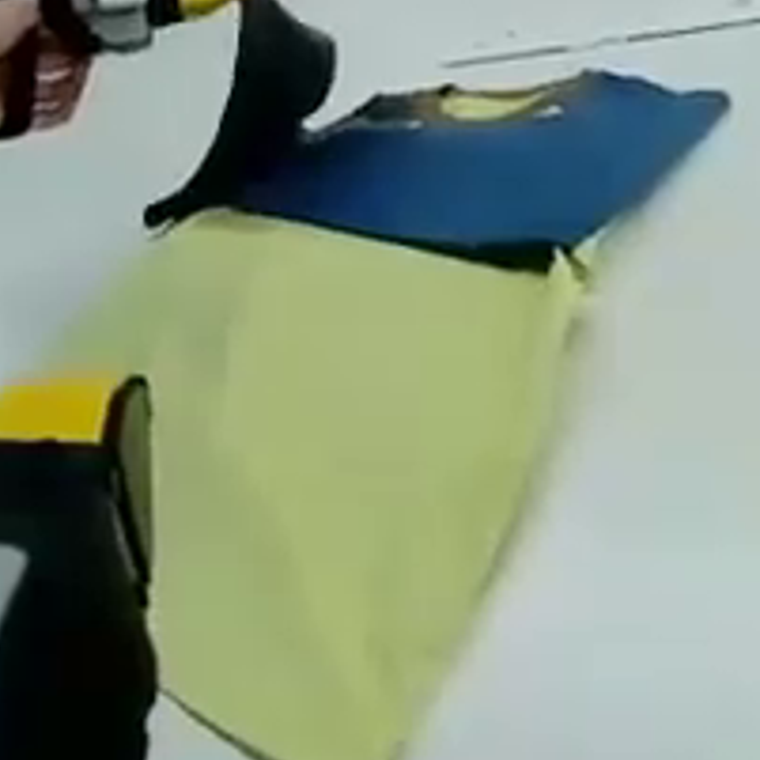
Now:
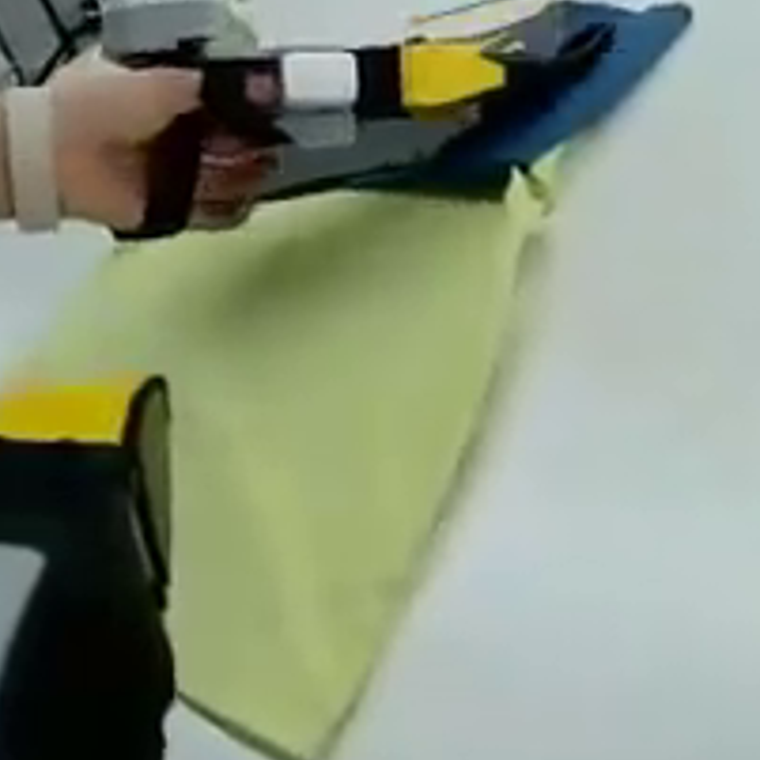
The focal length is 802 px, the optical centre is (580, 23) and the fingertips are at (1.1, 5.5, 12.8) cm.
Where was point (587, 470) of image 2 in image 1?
[628, 550]
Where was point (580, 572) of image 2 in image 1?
[620, 643]
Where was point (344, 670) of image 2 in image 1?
[389, 722]
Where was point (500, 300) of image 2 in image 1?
[544, 381]
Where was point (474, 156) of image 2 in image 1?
[514, 227]
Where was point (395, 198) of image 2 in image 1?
[433, 256]
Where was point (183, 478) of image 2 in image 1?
[166, 487]
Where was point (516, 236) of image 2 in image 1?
[560, 317]
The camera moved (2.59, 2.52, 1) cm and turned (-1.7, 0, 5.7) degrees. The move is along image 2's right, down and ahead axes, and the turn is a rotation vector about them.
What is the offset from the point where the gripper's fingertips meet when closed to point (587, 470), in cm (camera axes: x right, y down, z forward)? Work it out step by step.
In image 1: (628, 550)
Lens distortion: too large to triangulate
Depth by eye ≈ 18.9 cm
Right of the camera ≈ 0.2 cm
Down from the camera ≈ 11.9 cm
From the fingertips = (right, down, depth) - fingertips = (0.2, 11.9, 18.9) - (1.1, 5.5, 12.8) = (-0.9, 6.4, 6.1) cm
Between the fingers? no
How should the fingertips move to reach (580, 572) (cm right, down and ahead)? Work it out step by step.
In image 1: (620, 643)
Lens distortion: too large to triangulate
Depth by eye ≈ 15.9 cm
Right of the camera ≈ 0.0 cm
Down from the camera ≈ 13.1 cm
From the fingertips = (right, down, depth) - fingertips = (0.0, 13.1, 15.9) - (1.1, 5.5, 12.8) = (-1.1, 7.6, 3.1) cm
Between the fingers? no
